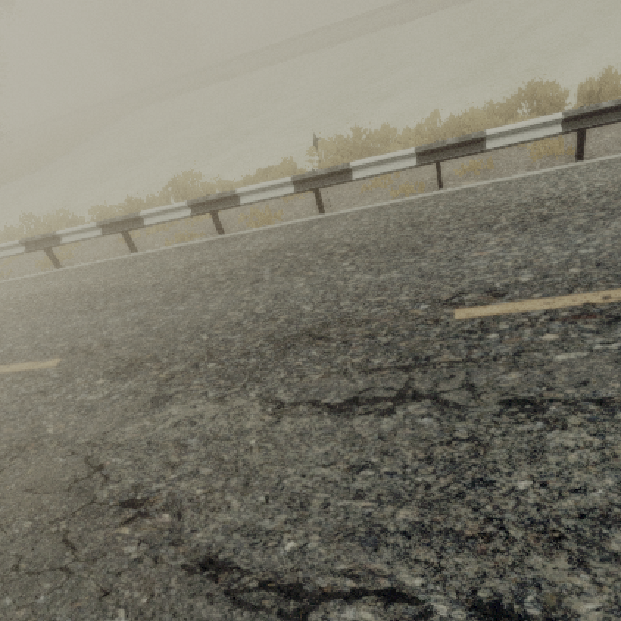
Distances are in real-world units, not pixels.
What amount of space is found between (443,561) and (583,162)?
261 inches

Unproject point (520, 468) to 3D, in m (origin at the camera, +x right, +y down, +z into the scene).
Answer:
(1.47, 1.13, 3.31)

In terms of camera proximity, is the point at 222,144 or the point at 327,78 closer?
the point at 222,144

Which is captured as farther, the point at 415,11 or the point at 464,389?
the point at 415,11

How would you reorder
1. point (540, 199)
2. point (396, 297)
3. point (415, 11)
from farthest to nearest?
point (415, 11) → point (540, 199) → point (396, 297)

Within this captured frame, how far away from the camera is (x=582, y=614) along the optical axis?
2513 mm

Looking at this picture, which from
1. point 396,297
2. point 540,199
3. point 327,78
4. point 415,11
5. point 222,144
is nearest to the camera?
point 396,297

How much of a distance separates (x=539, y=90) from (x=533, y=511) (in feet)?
28.4

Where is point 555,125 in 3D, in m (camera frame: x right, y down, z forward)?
(3.43, -2.55, 7.18)

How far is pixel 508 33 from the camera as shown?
73.3 ft

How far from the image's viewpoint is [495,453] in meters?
3.45

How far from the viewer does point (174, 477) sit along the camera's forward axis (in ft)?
13.2

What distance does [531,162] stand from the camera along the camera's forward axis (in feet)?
27.0

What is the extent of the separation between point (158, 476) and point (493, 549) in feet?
9.22

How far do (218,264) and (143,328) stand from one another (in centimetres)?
182

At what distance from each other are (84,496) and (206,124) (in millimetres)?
23376

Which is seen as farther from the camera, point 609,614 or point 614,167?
point 614,167

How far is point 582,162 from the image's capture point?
24.4 ft

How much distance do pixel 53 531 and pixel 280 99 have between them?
79.8ft

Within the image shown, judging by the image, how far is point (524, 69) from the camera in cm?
1581

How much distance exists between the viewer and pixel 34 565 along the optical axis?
143 inches

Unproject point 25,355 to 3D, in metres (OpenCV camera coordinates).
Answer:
(-4.24, 0.69, 6.73)
